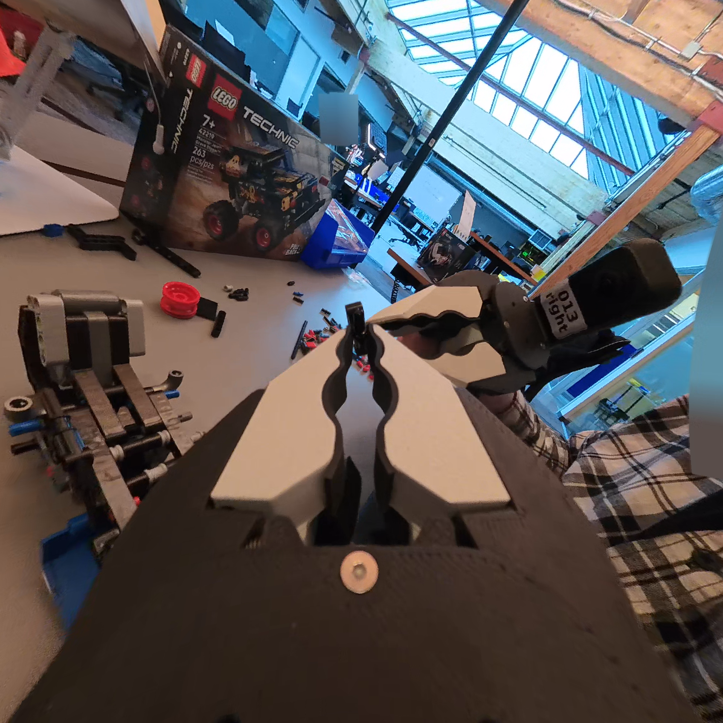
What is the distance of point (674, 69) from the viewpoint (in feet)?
9.104

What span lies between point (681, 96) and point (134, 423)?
4736 millimetres

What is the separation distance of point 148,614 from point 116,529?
0.101 meters

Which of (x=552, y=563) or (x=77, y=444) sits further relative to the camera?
(x=77, y=444)

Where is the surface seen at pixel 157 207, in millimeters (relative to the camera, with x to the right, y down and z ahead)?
(-229, -173, 340)

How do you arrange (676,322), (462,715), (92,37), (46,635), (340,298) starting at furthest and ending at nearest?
(676,322) → (340,298) → (92,37) → (46,635) → (462,715)

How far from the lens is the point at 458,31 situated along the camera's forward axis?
493.3 centimetres

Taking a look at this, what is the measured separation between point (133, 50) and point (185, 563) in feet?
1.373

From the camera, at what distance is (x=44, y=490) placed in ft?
0.493

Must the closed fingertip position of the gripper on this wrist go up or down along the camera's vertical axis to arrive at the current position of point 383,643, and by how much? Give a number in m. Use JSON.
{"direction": "down", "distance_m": 0.054}

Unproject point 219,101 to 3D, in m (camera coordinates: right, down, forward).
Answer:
(-0.138, -0.254, 0.296)

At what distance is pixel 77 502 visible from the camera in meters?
0.151

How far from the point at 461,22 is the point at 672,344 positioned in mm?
5708

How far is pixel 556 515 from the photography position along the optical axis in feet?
0.200

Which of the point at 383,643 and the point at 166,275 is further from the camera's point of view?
the point at 166,275

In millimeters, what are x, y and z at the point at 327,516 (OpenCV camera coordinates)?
(-24, 111, 217)

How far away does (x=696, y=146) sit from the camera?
9.166 ft

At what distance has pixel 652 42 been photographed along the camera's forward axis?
2.750 m

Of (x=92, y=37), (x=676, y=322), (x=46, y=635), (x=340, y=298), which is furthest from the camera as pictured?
(x=676, y=322)

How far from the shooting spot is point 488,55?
4.009ft

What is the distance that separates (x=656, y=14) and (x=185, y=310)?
4.833 m

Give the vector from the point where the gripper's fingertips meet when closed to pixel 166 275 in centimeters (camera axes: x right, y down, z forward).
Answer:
(-21.0, -7.7, 17.5)

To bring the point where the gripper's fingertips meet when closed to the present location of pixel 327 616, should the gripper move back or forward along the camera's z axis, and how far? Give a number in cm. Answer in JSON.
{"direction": "back", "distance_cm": 10.7}

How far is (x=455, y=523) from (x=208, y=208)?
0.428 m

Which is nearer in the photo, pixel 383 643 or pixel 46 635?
pixel 383 643

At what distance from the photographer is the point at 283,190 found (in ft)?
1.412

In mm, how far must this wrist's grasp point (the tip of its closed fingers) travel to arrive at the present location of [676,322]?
5231
